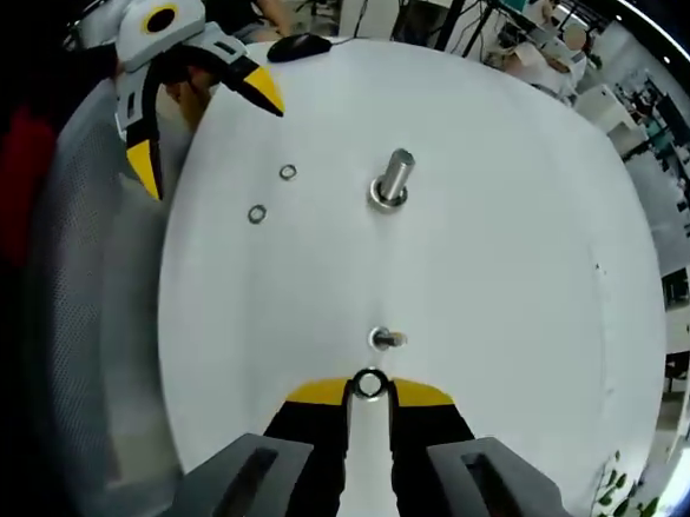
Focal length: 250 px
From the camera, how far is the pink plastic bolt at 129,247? I can't spot any pink plastic bolt.
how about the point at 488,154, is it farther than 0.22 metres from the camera yep
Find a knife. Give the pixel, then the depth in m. I can't tell, because I don't see any knife.
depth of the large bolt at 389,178 Approximately 0.198 metres.
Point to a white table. 529,219
